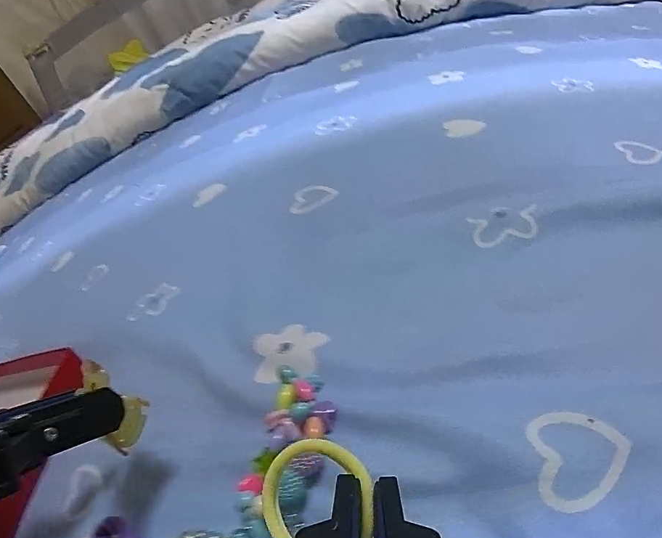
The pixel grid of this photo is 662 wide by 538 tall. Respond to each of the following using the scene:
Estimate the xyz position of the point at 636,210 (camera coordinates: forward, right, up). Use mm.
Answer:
(212, 170, 43)

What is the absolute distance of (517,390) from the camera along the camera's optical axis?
15.8cm

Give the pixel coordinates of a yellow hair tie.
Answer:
(288, 470)

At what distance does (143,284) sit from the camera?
350mm

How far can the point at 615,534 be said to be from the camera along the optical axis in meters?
0.10

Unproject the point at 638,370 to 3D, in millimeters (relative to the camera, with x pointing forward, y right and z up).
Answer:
(142, 120, -34)

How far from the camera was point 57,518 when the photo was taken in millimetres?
193

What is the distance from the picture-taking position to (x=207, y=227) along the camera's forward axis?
0.38m

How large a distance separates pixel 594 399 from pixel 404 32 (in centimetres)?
81.1

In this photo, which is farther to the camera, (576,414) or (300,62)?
(300,62)

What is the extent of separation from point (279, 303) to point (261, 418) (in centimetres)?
7.8

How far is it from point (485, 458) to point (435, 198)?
18.2 centimetres

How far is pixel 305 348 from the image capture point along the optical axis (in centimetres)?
22.1

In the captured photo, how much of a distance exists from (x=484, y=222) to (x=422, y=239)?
3.7cm

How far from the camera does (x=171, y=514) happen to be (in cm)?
17.1

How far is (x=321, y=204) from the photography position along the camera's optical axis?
0.33 m

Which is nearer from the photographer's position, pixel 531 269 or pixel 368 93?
pixel 531 269

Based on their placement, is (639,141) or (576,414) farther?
(639,141)
